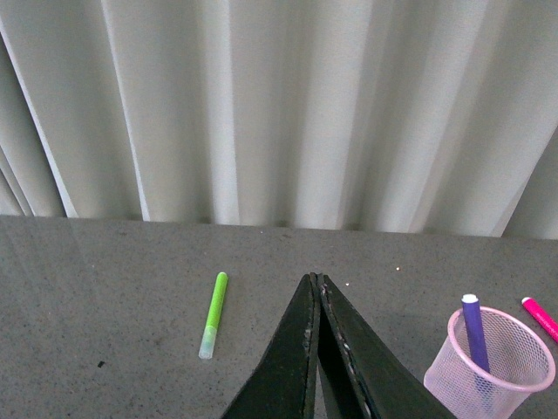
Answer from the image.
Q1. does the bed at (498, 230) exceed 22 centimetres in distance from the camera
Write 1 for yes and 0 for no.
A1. Not in this picture

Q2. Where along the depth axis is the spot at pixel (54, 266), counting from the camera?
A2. About 51.8 centimetres

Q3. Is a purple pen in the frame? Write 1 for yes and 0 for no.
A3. 1

